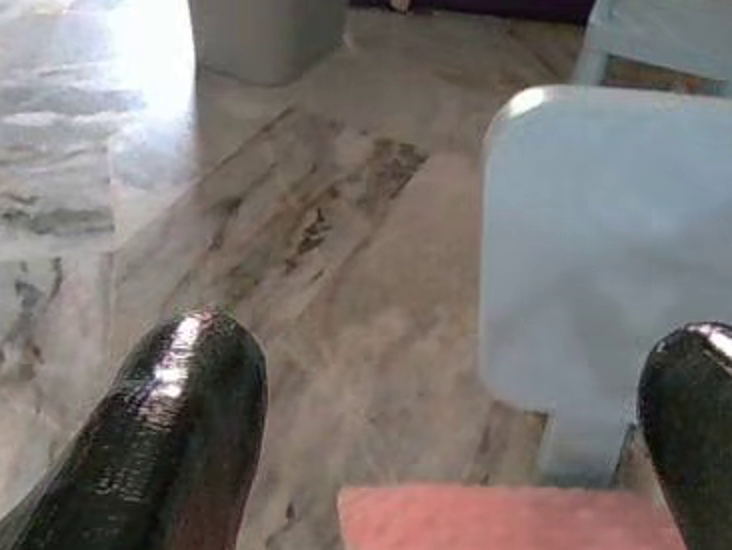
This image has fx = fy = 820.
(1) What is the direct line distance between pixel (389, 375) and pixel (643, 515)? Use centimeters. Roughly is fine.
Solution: 69 cm
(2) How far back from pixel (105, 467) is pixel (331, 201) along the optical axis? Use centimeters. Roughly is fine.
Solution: 135 cm
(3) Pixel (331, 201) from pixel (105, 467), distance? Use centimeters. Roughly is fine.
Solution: 136 cm
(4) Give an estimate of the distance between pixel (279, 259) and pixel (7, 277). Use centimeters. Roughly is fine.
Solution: 40 cm
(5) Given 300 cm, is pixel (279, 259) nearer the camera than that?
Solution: yes
